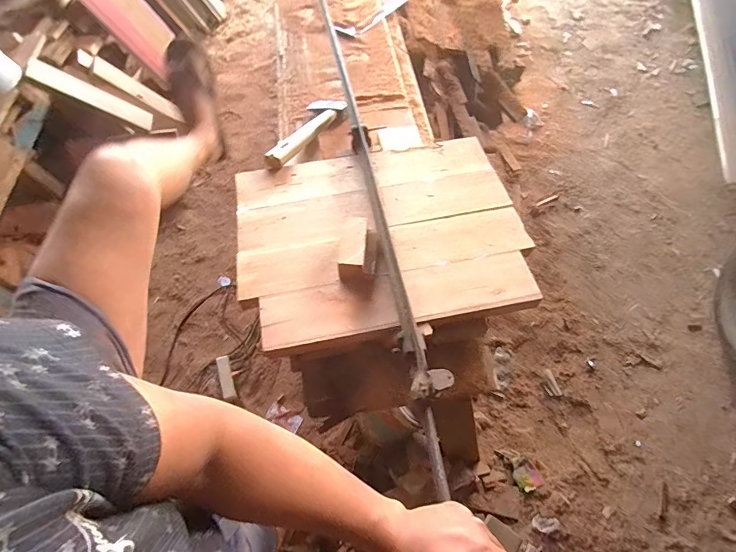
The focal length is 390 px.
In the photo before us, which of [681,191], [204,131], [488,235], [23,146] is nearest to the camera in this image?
[488,235]

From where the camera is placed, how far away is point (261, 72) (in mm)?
2229

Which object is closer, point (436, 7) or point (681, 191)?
point (436, 7)

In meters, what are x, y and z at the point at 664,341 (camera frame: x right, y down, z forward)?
(1.194, 0.265, 1.563)

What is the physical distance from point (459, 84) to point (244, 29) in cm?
172.4

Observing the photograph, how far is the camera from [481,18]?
143.4 centimetres

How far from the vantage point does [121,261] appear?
502 millimetres

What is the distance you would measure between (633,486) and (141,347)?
5.345 ft

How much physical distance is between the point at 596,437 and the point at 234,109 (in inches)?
88.03

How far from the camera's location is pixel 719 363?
1495mm

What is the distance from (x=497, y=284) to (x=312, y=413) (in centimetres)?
44.3

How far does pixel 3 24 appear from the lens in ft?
5.75

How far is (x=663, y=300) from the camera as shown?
1.64 meters

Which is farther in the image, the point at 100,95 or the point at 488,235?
the point at 100,95

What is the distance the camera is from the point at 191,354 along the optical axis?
1533 mm

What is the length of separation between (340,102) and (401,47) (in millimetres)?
384

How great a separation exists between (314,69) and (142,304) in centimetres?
96.3

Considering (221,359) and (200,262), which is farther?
(200,262)

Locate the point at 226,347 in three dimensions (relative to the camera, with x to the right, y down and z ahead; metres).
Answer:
(-0.555, 0.280, 1.518)

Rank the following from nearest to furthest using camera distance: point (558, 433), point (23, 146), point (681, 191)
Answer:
1. point (558, 433)
2. point (23, 146)
3. point (681, 191)

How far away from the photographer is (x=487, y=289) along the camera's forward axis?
0.71m

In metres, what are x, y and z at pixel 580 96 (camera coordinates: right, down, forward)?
(1.165, -0.983, 2.128)

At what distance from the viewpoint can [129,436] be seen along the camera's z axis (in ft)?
0.75
